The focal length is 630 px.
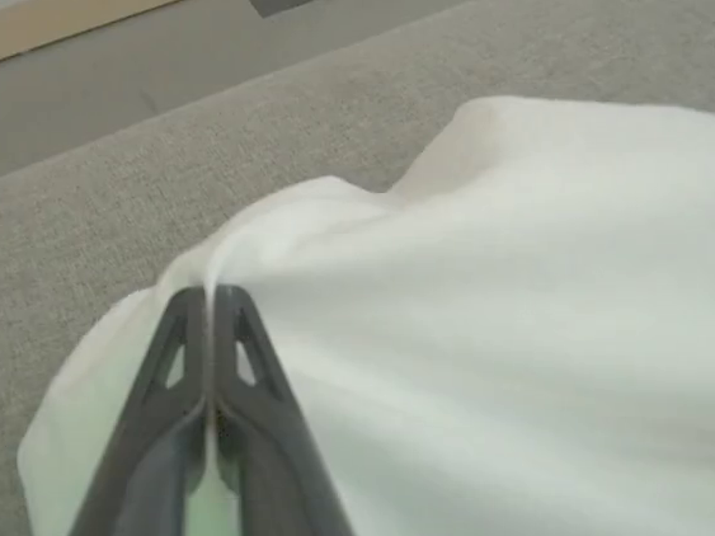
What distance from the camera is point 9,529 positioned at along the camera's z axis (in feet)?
0.439

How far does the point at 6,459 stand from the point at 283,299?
0.266ft

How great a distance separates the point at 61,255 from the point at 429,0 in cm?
71.9

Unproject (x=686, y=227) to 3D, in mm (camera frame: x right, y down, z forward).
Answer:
(90, -11, 203)

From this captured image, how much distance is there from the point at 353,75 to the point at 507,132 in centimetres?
6.4

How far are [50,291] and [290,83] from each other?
116mm

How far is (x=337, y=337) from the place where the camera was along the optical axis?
0.512 feet

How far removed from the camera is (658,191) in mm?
203

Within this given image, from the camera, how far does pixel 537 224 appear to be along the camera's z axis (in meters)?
0.188

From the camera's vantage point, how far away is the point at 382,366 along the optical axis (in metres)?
0.160

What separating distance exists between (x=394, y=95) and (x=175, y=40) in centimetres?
57.1

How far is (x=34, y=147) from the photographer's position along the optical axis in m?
0.619

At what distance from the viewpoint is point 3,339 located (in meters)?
0.157

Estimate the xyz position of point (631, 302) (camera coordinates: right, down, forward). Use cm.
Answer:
(7.2, 0.9, 19.4)

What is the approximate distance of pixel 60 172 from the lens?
0.631ft

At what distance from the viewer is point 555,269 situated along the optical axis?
18.9 cm

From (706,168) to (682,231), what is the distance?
0.019 metres

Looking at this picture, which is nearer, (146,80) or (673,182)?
(673,182)

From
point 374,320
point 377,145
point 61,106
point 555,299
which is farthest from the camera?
point 61,106

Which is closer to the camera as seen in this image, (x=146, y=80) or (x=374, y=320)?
(x=374, y=320)

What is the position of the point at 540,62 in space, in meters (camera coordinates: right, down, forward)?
(0.063, -0.074, 0.247)

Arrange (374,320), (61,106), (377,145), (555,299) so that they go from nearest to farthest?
(374,320) → (555,299) → (377,145) → (61,106)

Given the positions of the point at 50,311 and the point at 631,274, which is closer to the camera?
the point at 50,311
